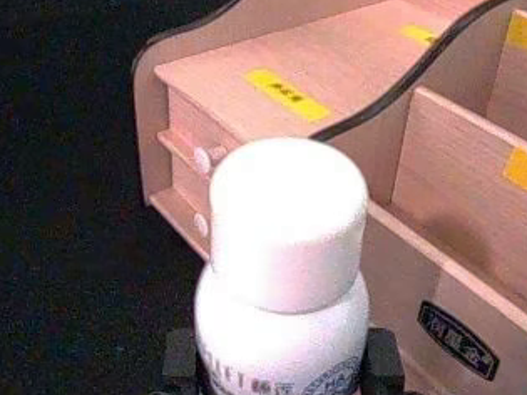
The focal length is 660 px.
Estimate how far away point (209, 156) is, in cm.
29.3
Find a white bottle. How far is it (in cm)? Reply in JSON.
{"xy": [281, 300], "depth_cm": 13.1}
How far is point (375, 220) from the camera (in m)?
0.222
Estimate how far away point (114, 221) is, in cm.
35.1
